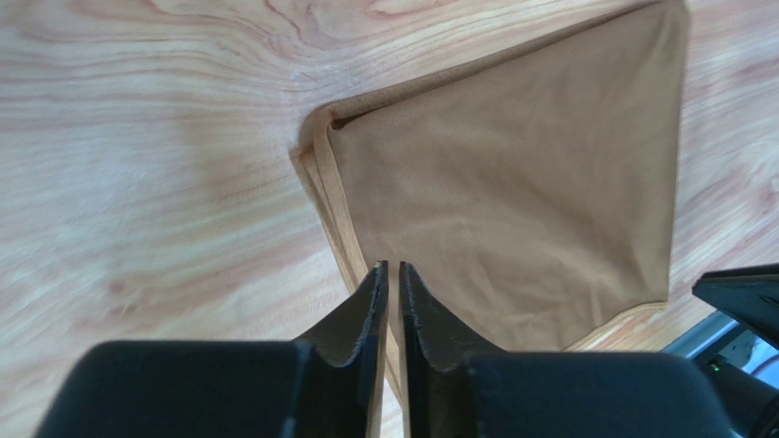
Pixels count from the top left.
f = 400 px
<question>How far sideways must you move the gripper to be aligned with the cloth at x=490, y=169? Give it in cm. Roughly is fine.</question>
<answer>right by 5 cm</answer>
<question>What is the depth value of the cloth? Give it in cm. Roughly is fine.</question>
<answer>approx. 23 cm</answer>
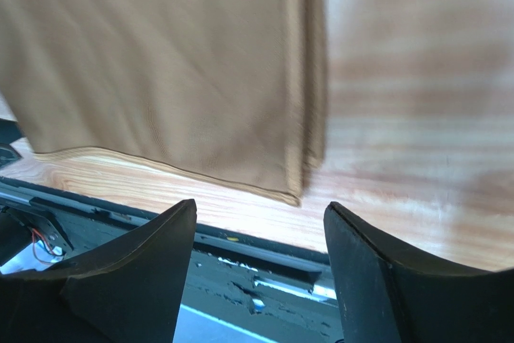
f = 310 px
<question>How far sideways must you move the gripper to be aligned with the cloth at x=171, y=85? Give it in cm. Roughly is fine.</question>
<answer>left by 5 cm</answer>
<question>What is the depth value of the cloth? Give it in cm. Roughly is fine.</question>
<answer>approx. 18 cm</answer>
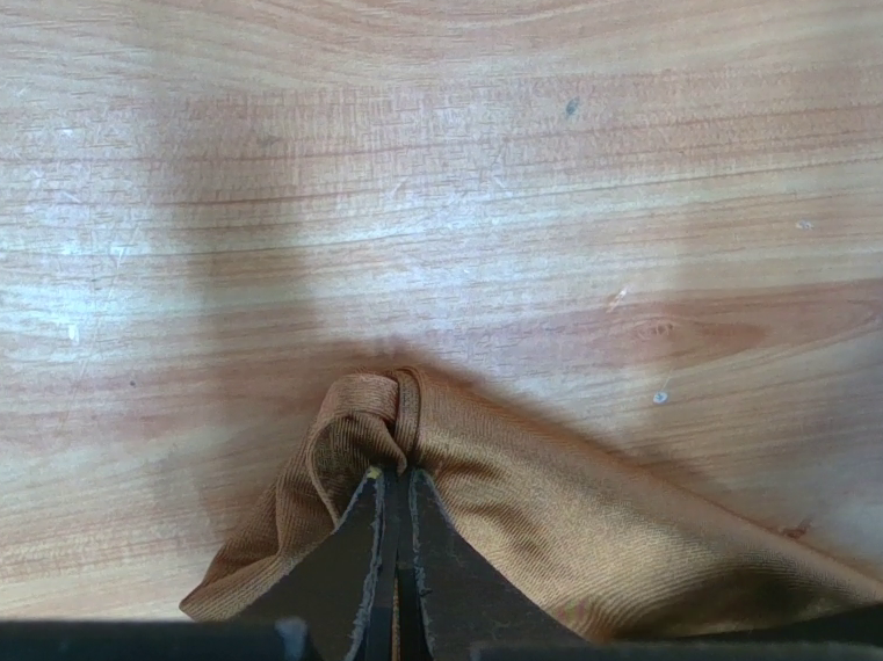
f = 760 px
<question>How far sideways must you move the gripper to be aligned with the cloth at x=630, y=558? Give it in cm. Roughly is fine.</question>
<answer>right by 5 cm</answer>
<question>What is the depth value of the cloth? Give it in cm. Roughly is fine.</question>
<answer>approx. 17 cm</answer>
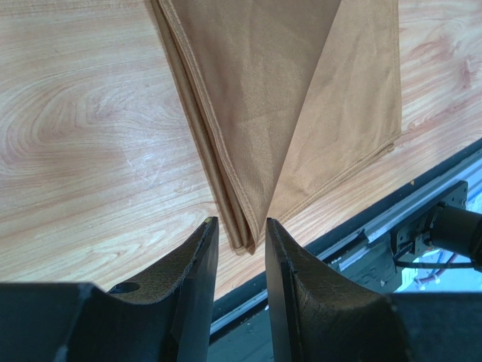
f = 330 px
<question>What is the depth value of the cloth at x=244, y=46? Give it in cm. Roughly is fine.</question>
<answer>approx. 24 cm</answer>
